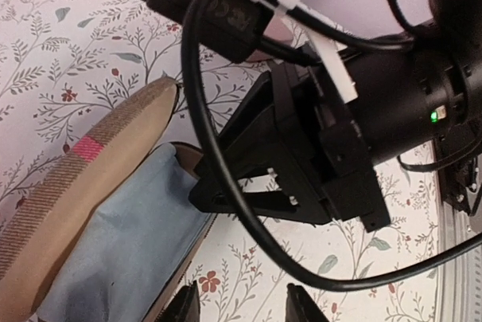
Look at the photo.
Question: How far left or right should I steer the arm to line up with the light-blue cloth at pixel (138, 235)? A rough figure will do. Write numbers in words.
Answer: Six centimetres to the left

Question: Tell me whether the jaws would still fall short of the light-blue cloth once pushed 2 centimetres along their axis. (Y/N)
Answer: Y

